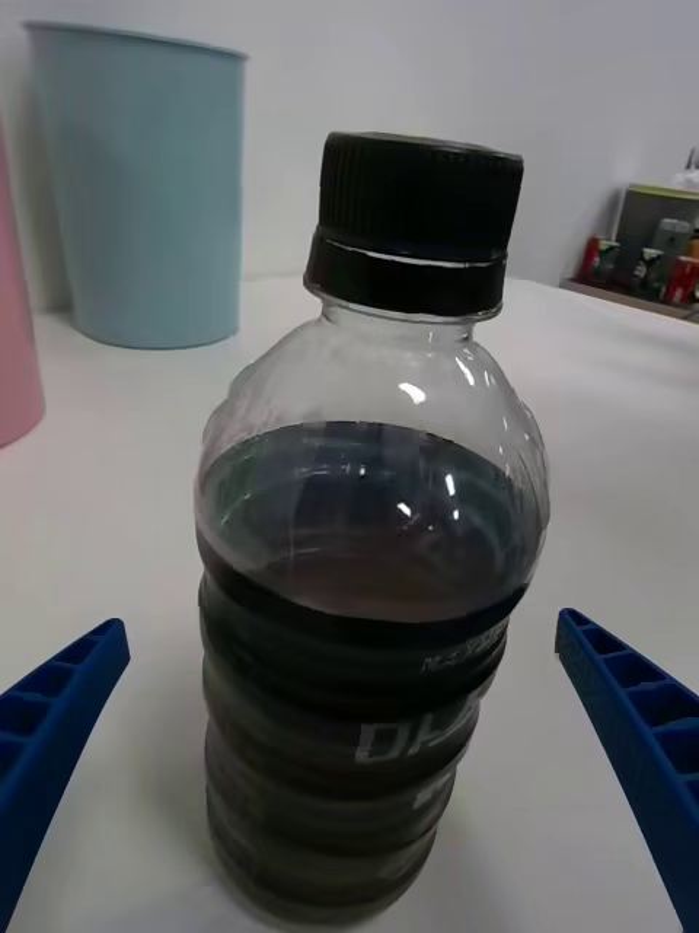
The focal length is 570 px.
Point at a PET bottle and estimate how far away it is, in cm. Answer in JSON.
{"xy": [372, 585], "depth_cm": 8.9}
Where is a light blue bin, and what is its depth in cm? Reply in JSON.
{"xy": [139, 188], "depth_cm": 42.5}
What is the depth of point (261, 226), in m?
0.68
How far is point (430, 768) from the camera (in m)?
0.12
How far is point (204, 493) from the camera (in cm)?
10.3
